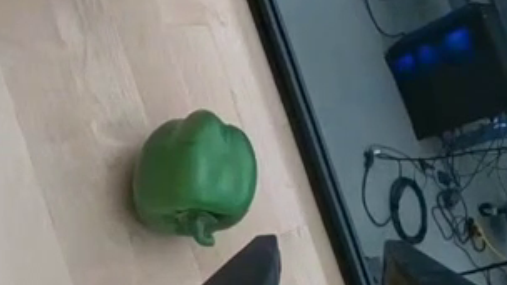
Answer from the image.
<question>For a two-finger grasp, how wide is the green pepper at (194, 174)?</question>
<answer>Approximately 7.8 centimeters.</answer>
